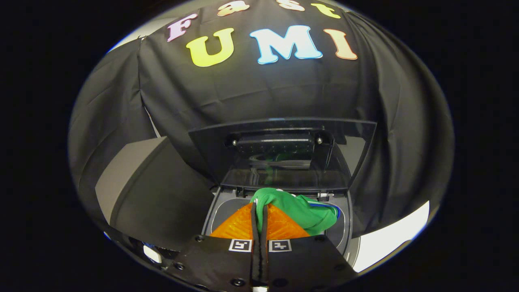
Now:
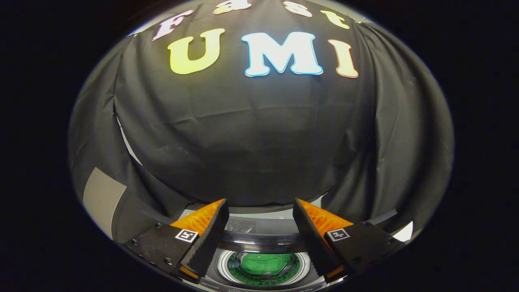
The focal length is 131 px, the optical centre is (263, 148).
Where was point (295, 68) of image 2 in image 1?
[299, 54]
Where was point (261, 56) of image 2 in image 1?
[269, 48]
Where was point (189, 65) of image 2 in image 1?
[210, 59]
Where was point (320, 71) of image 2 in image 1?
[320, 55]
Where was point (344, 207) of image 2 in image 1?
[362, 185]
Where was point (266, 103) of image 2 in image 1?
[279, 83]
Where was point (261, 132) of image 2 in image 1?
[278, 108]
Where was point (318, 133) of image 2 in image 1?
[328, 107]
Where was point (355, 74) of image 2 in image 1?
[354, 57]
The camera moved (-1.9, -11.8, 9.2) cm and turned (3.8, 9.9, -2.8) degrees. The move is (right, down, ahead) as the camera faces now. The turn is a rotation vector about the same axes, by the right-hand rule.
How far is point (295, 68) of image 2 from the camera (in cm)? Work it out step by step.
Match in image 1: (299, 54)
Lens distortion: too large to triangulate
Depth by eye ≈ 45.7 cm
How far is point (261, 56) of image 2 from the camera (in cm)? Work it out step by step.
Match in image 1: (269, 48)
Lens distortion: too large to triangulate
Depth by eye ≈ 43.1 cm
